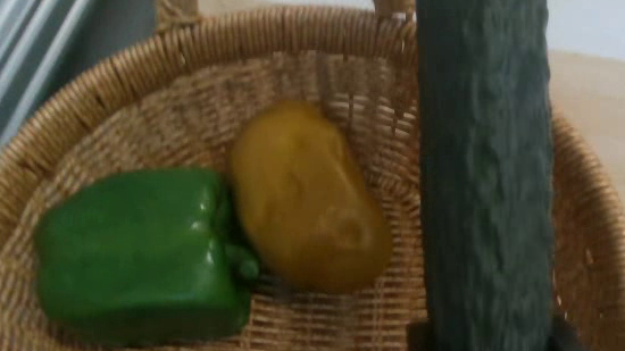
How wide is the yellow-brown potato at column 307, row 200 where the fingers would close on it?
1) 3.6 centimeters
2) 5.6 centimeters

2) 5.6 centimeters

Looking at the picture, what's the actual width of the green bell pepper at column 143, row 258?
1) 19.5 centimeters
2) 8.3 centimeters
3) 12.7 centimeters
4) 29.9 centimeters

2) 8.3 centimeters

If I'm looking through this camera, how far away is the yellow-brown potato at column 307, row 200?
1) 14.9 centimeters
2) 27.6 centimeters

2) 27.6 centimeters

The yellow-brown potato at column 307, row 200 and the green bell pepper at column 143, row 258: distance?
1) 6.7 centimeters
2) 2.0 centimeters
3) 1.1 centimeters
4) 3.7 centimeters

1) 6.7 centimeters

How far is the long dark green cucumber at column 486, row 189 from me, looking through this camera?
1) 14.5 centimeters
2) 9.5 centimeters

1) 14.5 centimeters

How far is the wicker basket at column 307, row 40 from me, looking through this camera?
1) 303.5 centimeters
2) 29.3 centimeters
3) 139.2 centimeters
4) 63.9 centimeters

2) 29.3 centimeters

